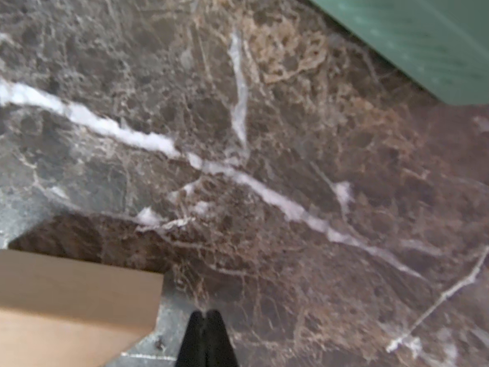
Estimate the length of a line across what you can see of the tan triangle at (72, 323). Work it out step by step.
Actual size: about 4.4 cm
Edge pixels: (25, 252), (101, 365)
Apparent size = sqrt((101 - 25)^2 + (365 - 252)^2) = 136 px
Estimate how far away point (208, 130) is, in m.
0.10
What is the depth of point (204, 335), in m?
0.08
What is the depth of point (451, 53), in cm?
7.7
